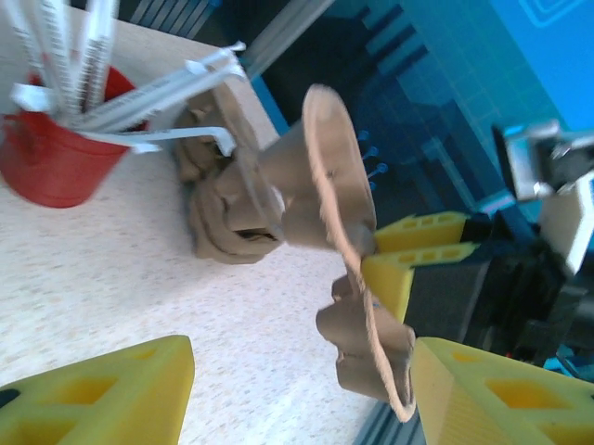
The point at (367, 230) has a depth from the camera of 0.240 metres.
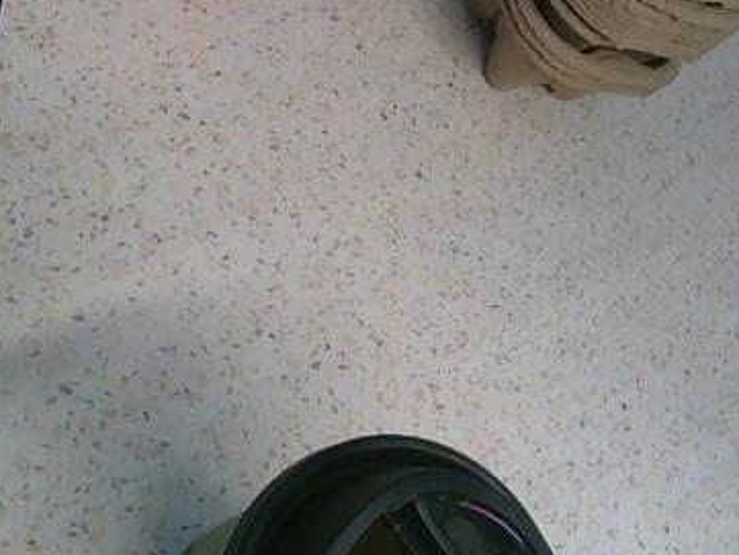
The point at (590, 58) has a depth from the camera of 0.379 metres.
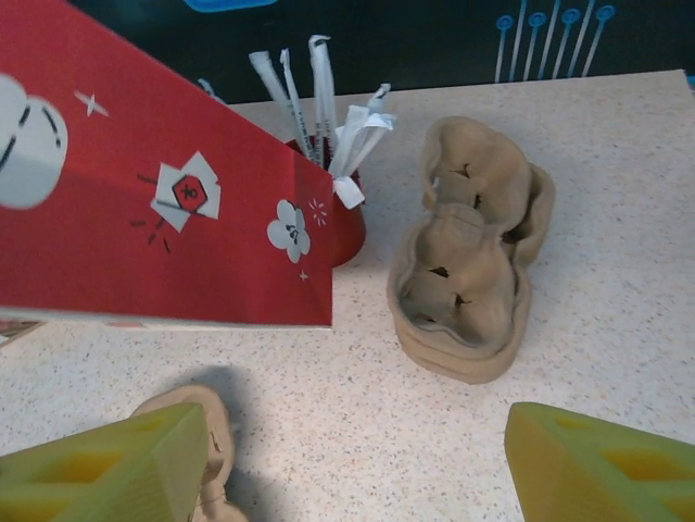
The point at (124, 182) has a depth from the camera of 0.150 metres.
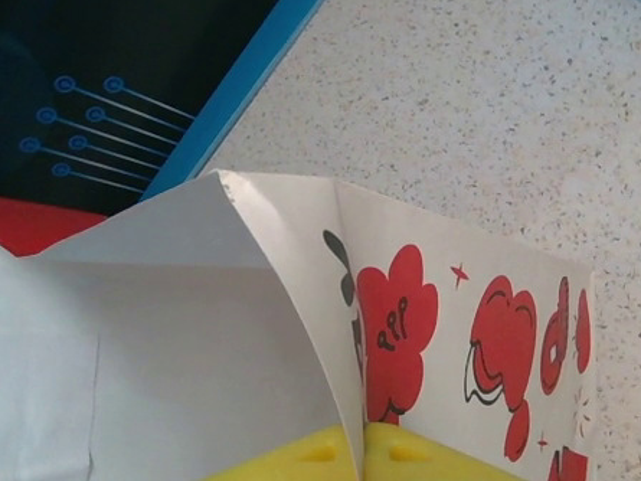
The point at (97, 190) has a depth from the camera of 0.634 metres.
